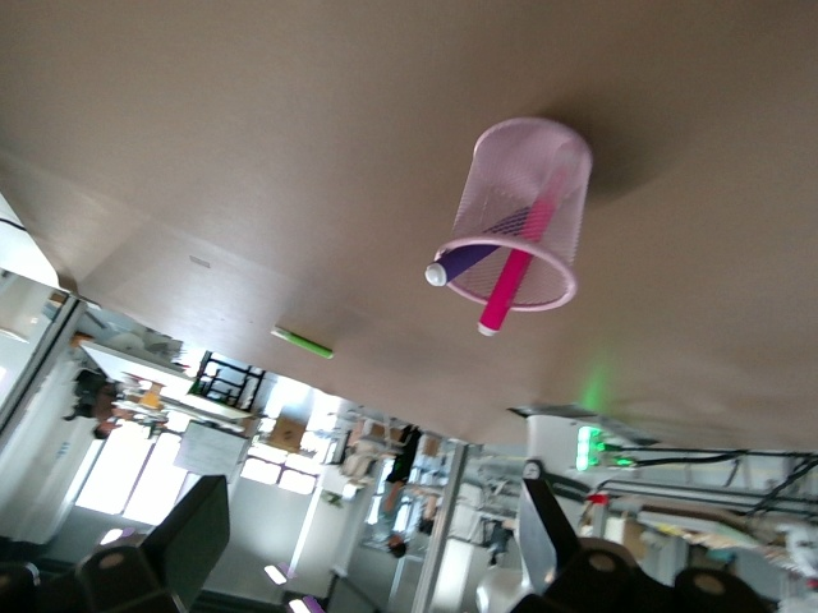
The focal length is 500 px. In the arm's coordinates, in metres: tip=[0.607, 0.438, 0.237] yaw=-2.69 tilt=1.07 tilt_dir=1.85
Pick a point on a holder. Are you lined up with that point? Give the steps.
Holder: at (522, 178)
Where the gripper would land if lowered straight down: (518, 14)
Gap right in the picture ~ 0.025 m
Gap up in the picture ~ -0.072 m
Picture right, in the arm's axes = (cos(yaw), sin(yaw)) = (cos(-2.69), sin(-2.69)) = (-0.900, -0.436)
Picture up, in the arm's axes = (-sin(yaw), cos(yaw)) = (0.436, -0.900)
Move = gap right * picture right + gap up * picture up = 0.025 * (-0.900, -0.436) + (-0.072) * (0.436, -0.900) = (-0.054, 0.054) m
New position = tip + move = (0.607, 0.438) + (-0.054, 0.054) = (0.553, 0.492) m
Length of the move = sqrt((-0.054)**2 + 0.054**2) = 0.076 m
Lined up (within 0.02 m)? 0.076 >= 0.02, so no
